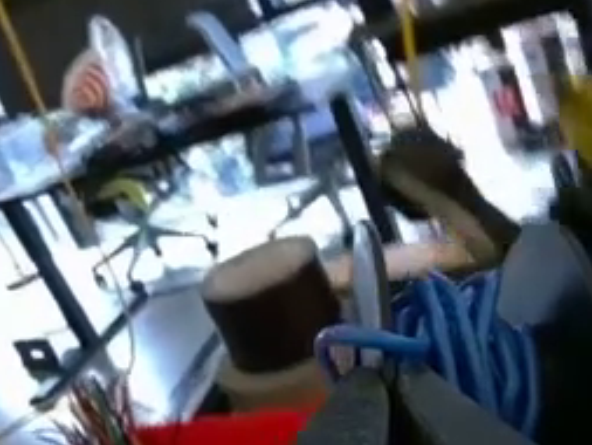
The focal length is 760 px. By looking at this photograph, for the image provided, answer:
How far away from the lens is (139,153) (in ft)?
7.326

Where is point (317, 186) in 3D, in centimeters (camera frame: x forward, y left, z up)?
(318.5, -8.9, 14.6)

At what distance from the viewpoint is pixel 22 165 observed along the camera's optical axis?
2.553 m

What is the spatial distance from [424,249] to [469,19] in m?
0.344

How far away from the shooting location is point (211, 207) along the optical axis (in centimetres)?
353.9

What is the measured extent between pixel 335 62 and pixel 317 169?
3.319ft

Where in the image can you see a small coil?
(476,347)

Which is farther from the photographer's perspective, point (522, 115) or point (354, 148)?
point (522, 115)

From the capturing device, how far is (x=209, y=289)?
2.041 feet

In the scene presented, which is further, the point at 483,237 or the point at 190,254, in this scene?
the point at 190,254

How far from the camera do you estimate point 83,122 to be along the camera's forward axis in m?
2.927

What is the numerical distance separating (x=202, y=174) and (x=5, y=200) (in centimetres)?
118.2

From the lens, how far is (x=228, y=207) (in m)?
3.516

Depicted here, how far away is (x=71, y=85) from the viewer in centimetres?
343.8

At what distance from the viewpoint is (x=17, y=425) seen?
8.902 ft

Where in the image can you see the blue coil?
(354, 345)

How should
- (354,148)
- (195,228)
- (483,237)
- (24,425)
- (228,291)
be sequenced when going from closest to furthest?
(483,237), (228,291), (354,148), (24,425), (195,228)

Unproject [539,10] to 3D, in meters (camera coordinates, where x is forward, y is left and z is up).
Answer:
(0.953, -0.302, 0.261)

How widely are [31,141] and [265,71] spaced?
894 mm
